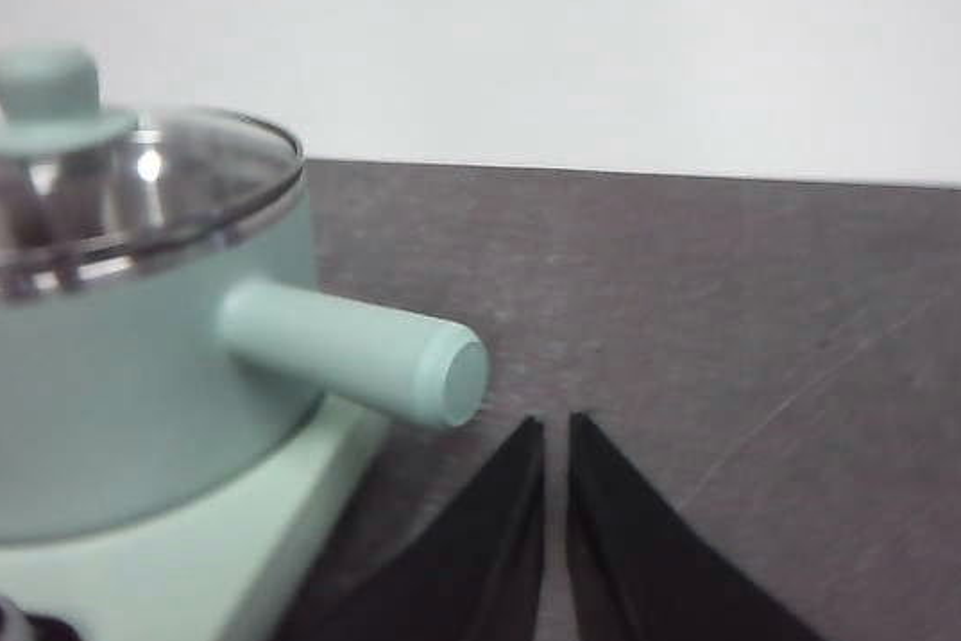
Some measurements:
The steamer at (127, 362), left or right of the fingertips, and how much (mm)? 125 to the left
how far in front of the tool tip is the steamer at (127, 362), along the approach
(Unit: mm) Digits only. 105
